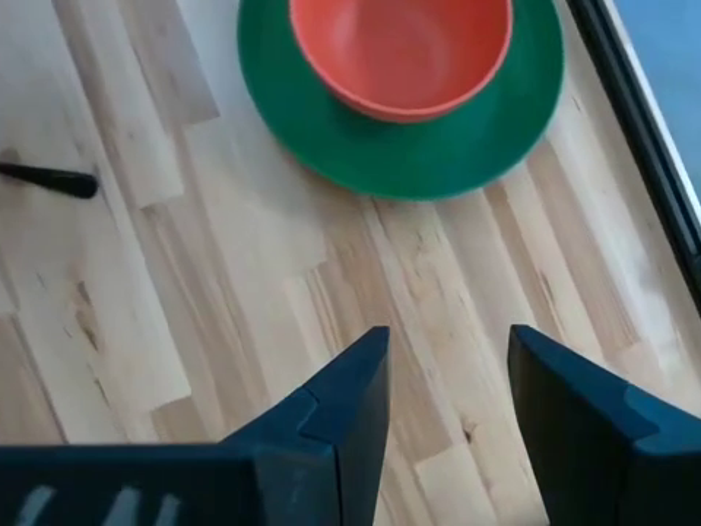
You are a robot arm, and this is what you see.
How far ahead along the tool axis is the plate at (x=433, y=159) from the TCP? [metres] approximately 0.30 metres
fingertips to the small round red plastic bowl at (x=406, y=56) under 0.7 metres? yes
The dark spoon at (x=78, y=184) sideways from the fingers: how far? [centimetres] left: 27 centimetres
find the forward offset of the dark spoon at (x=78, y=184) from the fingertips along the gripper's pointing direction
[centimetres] approximately 26 centimetres
